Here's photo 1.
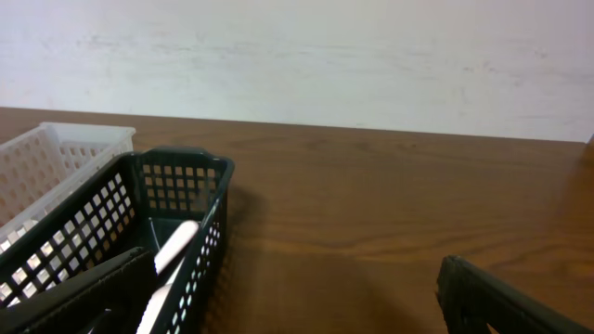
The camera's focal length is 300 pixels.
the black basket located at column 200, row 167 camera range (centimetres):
32
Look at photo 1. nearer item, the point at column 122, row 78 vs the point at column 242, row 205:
point at column 242, row 205
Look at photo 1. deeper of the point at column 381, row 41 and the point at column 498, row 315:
point at column 381, row 41
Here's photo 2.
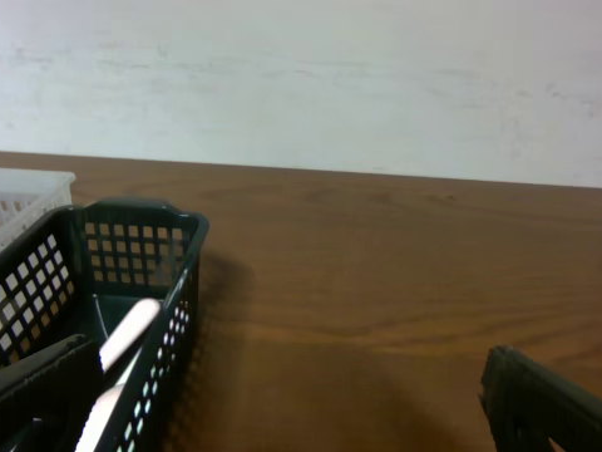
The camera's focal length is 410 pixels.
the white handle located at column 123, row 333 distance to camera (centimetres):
31
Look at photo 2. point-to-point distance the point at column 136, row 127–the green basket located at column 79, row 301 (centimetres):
33
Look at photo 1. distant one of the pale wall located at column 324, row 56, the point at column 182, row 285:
pale wall located at column 324, row 56
